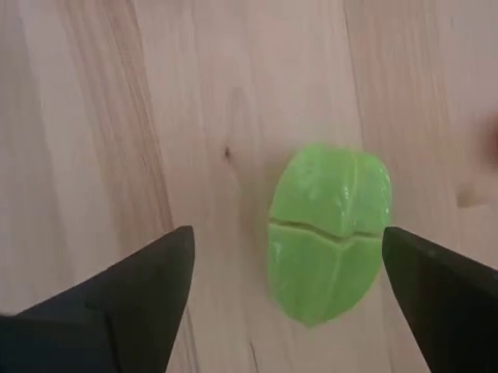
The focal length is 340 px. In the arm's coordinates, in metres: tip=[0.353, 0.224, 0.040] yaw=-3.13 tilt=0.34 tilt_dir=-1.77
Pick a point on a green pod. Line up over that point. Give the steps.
Green pod: at (333, 195)
Spot straight below the gripper: (289, 230)
Offset right in the picture ≈ 0.015 m
Offset up in the picture ≈ 0.014 m
Picture right, in the arm's axes = (cos(yaw), sin(yaw)) = (cos(-3.13), sin(-3.13)) = (-1.000, -0.012)
Picture up, in the arm's axes = (-sin(yaw), cos(yaw)) = (0.012, -1.000)
Move = offset right × picture right + offset up × picture up = 0.015 × (-1.000, -0.012) + 0.014 × (0.012, -1.000) = (-0.015, -0.014) m
Goal = tip + move = (0.353, 0.224) + (-0.015, -0.014) = (0.338, 0.210) m
Length of the move = √((-0.015)² + (-0.014)²) = 0.021 m
Lined up to begin with (within 0.02 m)? 0.021 ≥ 0.02, so no
